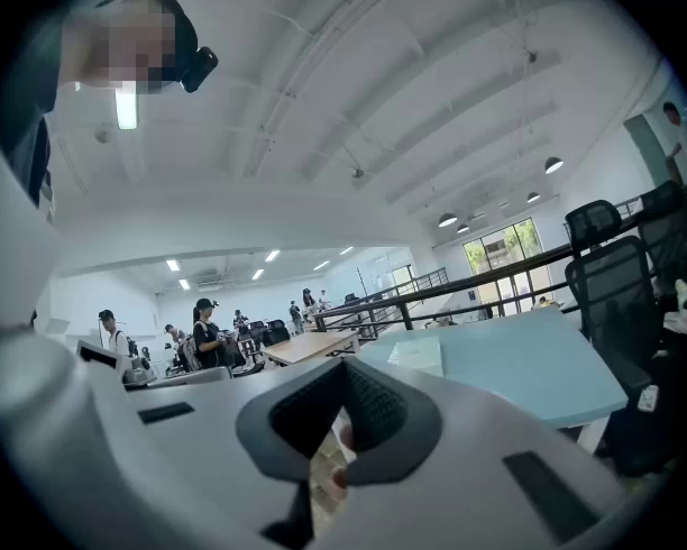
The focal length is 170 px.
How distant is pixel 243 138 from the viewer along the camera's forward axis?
173.8 cm

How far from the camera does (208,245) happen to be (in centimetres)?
183.5

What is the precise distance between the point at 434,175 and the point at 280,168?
3994 millimetres

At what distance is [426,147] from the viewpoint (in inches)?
124.38

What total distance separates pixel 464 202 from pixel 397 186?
3.376m

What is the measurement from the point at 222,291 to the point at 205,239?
16.787 ft

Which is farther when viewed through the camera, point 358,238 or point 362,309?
point 358,238

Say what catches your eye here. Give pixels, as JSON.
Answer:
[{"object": "desk", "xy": [514, 367]}]

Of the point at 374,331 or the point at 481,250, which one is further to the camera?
the point at 481,250

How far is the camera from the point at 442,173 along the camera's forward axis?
4.067 m

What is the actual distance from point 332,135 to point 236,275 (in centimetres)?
605.5

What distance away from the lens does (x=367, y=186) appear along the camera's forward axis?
14.159ft

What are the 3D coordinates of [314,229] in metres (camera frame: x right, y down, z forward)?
(-0.547, -0.869, 3.136)

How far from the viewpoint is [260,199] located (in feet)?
8.173

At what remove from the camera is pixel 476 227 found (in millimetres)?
5571

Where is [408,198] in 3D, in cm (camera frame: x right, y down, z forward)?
(215.1, -256.3, 514.2)

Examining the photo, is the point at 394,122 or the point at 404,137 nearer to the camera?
the point at 394,122

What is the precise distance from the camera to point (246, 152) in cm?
193.6
